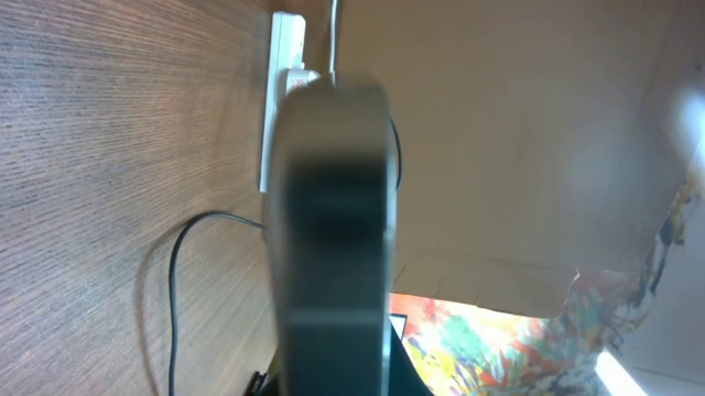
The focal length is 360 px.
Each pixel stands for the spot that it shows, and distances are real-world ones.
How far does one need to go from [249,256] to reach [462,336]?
265.9cm

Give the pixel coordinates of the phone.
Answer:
[329, 220]

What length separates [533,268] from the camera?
87.2cm

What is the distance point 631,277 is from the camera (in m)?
2.432

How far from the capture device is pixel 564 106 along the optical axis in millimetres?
745

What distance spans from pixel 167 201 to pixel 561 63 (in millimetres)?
778

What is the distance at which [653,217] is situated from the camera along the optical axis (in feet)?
2.623

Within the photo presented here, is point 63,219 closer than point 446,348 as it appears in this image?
Yes

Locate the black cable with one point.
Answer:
(172,275)

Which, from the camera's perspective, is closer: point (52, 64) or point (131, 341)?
point (52, 64)

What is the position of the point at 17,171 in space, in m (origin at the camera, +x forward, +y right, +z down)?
(0.140, -0.133, -0.011)

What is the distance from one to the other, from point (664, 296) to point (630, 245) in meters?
2.251

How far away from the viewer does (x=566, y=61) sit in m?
0.716

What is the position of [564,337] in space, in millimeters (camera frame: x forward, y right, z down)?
(2610, 1558, 1019)

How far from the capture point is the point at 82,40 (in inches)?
6.21

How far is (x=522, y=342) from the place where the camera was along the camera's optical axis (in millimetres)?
2665

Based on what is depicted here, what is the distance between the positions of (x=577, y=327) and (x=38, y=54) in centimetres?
316.5

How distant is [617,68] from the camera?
712 mm

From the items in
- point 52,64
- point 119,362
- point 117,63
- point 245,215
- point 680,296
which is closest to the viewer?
point 52,64
